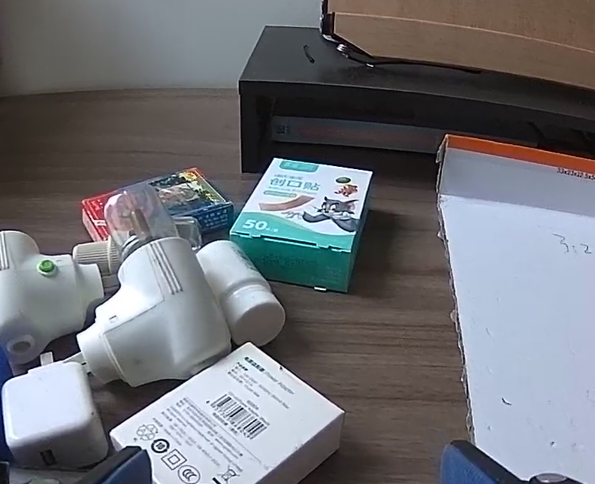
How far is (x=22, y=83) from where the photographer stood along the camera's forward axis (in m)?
0.612

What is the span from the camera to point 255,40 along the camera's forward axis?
1.917 feet

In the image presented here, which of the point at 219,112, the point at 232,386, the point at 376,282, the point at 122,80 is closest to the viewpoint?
the point at 232,386

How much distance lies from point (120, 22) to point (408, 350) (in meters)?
0.494

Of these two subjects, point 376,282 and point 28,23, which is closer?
point 376,282

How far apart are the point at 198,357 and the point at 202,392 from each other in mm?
18

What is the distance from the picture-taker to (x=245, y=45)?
588mm

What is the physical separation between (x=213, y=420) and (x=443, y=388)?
0.379 ft

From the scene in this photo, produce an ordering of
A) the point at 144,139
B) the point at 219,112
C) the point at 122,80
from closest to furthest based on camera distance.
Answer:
1. the point at 144,139
2. the point at 219,112
3. the point at 122,80

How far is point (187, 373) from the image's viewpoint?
0.240 metres

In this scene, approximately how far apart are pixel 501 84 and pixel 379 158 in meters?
0.123

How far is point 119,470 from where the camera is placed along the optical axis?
0.335 ft

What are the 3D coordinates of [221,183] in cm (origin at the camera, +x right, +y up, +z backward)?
(-5.7, 4.4, -42.0)

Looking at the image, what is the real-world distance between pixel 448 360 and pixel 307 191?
0.450ft

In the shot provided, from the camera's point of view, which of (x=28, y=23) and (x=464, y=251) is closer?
(x=464, y=251)

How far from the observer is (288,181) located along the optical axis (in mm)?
362

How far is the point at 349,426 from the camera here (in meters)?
0.240

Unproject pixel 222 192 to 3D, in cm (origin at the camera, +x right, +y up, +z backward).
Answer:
(-5.4, 3.6, -40.9)

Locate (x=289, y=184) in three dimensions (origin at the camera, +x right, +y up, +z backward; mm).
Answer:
(-5, 37, -357)

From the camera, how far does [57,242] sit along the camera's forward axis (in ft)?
1.160

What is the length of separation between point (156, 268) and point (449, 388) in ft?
0.490

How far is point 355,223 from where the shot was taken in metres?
0.324
